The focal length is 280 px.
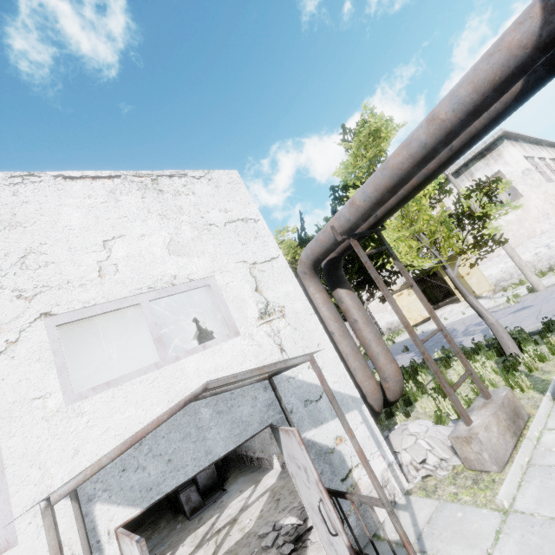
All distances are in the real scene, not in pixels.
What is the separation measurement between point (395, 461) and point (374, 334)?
287 centimetres

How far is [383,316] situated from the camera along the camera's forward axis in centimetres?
3145

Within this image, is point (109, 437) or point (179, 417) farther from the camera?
point (179, 417)

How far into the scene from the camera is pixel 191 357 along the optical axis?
15.2 feet

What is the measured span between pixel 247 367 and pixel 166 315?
8.02 meters

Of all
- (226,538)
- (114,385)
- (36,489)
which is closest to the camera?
(36,489)

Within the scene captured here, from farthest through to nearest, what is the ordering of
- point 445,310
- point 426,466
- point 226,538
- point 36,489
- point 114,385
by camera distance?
point 445,310 > point 226,538 > point 426,466 > point 114,385 > point 36,489

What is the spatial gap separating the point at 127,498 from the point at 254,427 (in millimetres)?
1875

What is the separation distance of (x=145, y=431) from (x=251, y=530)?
5810 millimetres

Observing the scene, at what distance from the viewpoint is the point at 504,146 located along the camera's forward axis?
20047mm

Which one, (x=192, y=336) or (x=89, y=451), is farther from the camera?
(x=192, y=336)

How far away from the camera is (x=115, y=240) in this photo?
503cm

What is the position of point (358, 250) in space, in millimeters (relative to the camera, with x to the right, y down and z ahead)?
(1753, -591, 6000)

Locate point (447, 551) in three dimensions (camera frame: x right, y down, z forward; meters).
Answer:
(2.25, 3.60, 3.66)

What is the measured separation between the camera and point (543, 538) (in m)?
3.21

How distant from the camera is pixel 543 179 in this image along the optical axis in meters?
19.2

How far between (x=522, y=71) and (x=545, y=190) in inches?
867

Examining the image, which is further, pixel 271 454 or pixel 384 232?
pixel 271 454

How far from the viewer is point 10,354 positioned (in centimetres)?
367

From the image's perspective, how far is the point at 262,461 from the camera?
33.4ft

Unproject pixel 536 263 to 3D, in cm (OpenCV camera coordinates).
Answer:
(1880, -104, 2016)

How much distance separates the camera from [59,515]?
126 inches

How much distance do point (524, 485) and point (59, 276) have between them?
7.64 meters
